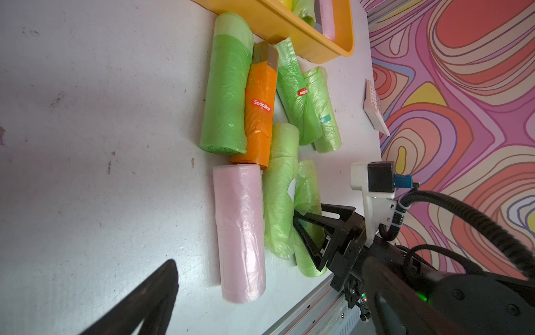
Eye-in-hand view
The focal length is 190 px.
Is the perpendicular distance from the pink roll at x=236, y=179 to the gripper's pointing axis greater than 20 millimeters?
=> Yep
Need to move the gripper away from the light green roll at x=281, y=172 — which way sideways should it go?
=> Left
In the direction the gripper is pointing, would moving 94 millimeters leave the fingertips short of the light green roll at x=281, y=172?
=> Yep
